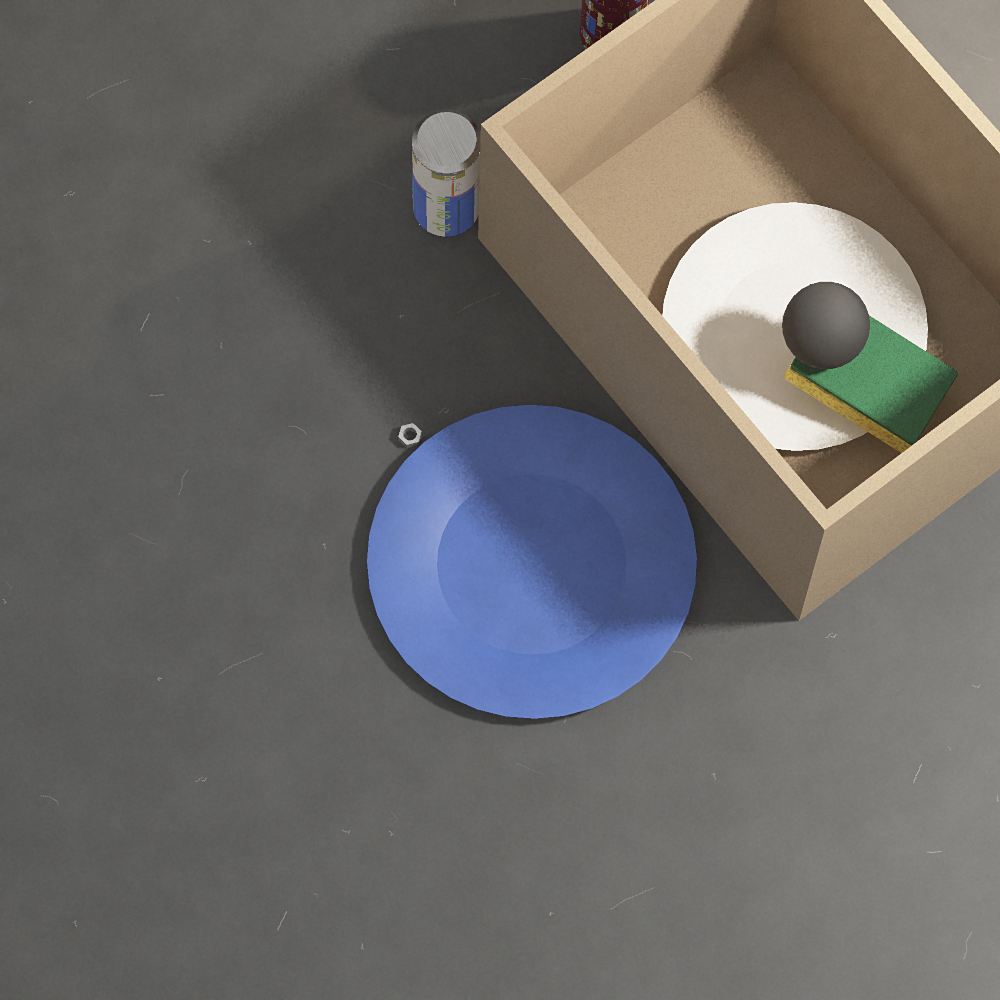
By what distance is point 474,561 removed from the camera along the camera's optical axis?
316.0 cm

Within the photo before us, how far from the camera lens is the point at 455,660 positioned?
3.127 metres

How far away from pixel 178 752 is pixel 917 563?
0.585m

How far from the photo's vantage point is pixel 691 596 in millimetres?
3142

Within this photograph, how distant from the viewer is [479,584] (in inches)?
124.17

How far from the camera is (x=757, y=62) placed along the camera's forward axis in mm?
3301

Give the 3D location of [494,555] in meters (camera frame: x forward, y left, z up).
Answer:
(3.162, 0.004, -0.043)

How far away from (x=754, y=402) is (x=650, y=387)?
0.432 feet

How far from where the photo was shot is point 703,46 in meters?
3.202

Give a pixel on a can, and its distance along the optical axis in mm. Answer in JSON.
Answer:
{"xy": [446, 172], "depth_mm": 3127}

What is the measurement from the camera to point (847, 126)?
327.5cm

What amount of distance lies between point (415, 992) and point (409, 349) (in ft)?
1.676

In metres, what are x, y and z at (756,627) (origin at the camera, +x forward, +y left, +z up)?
(3.150, -0.196, -0.098)

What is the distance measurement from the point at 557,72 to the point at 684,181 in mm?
242

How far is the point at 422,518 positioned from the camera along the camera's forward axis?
316.4 centimetres
